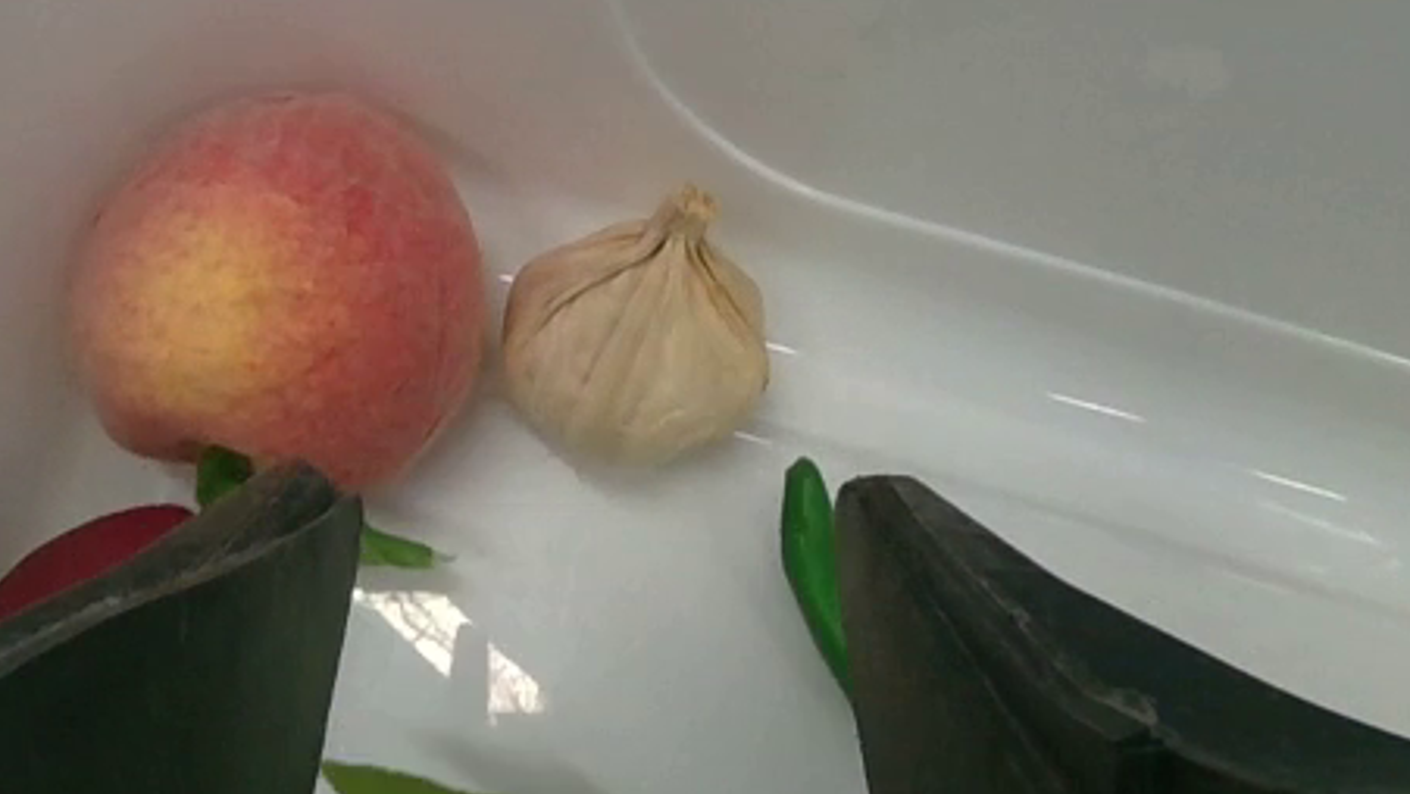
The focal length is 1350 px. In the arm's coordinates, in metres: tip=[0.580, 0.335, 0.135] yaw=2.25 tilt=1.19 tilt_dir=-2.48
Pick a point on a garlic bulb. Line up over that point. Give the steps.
Garlic bulb: pixel (636, 329)
Where the gripper would land: (572, 603)
Error right in the image ≈ 0.010 m
Error up in the image ≈ 0.041 m
Image right, in the arm's axes = (cos(yaw), sin(yaw)) = (cos(2.25), sin(2.25)) = (-0.628, 0.778)
Image up, in the arm's axes = (-sin(yaw), cos(yaw)) = (-0.778, -0.628)
Move = error right × image right + error up × image up = 0.010 × (-0.628, 0.778) + 0.041 × (-0.778, -0.628) = (-0.038, -0.018) m
Goal = tip + move = (0.580, 0.335) + (-0.038, -0.018) = (0.542, 0.317) m
Distance to move = √((-0.038)² + (-0.018)²) = 0.042 m
Already lined up (within 0.02 m)? 0.042 ≥ 0.02, so no
